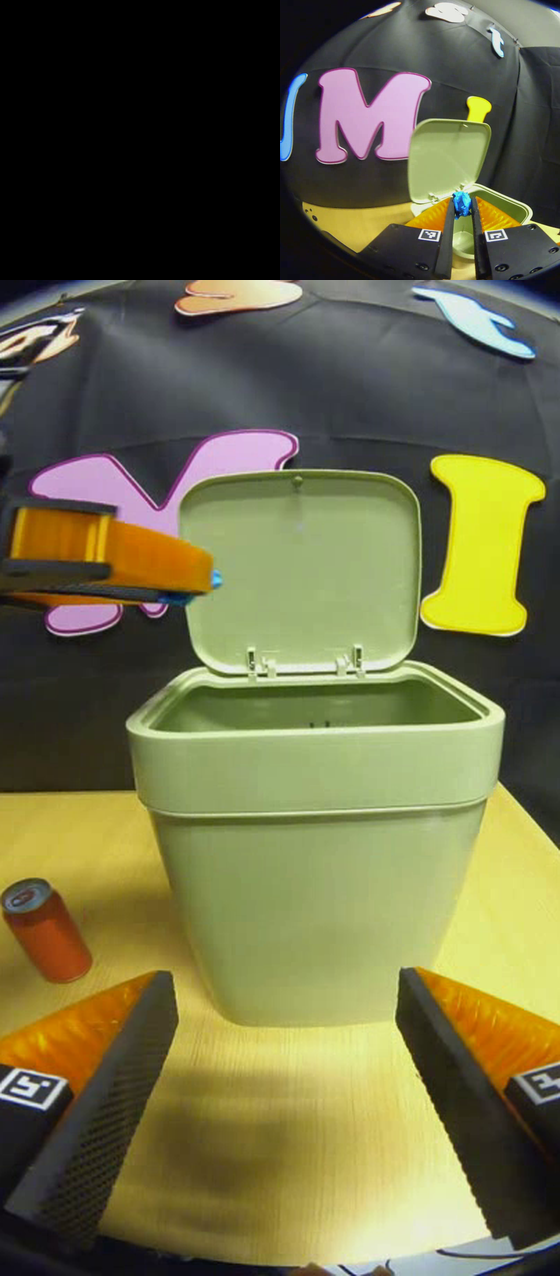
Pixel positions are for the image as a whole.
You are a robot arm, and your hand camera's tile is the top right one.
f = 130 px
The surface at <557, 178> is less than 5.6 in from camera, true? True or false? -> false
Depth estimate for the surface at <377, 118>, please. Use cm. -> 34 cm
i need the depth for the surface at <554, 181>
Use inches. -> 14 in
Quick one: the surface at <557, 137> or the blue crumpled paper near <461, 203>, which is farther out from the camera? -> the surface at <557, 137>
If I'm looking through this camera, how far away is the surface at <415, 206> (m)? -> 0.22 m
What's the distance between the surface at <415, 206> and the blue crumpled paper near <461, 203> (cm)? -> 13 cm
